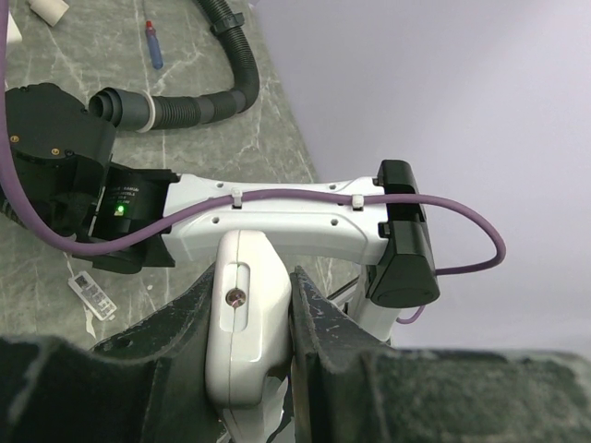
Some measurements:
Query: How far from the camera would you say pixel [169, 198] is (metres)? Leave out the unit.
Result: 0.32
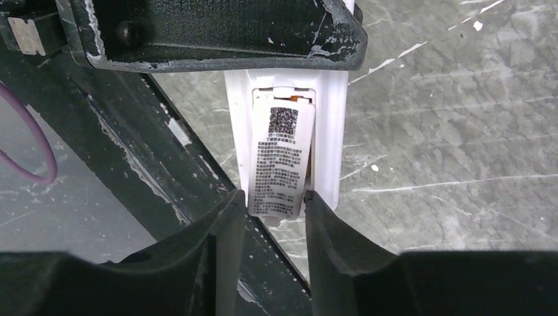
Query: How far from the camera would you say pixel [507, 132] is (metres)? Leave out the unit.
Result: 0.28
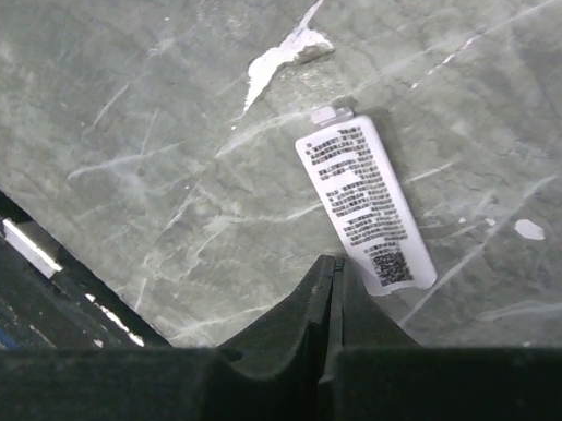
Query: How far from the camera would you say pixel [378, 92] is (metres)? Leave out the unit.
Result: 0.13
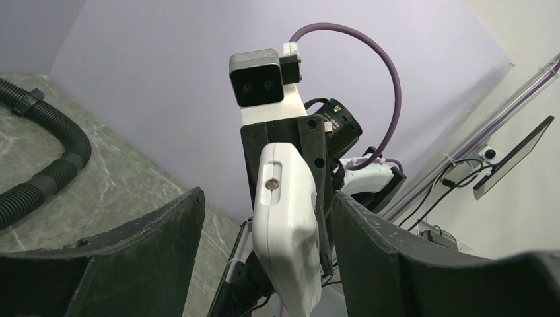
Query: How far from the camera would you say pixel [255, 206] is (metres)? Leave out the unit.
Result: 0.10
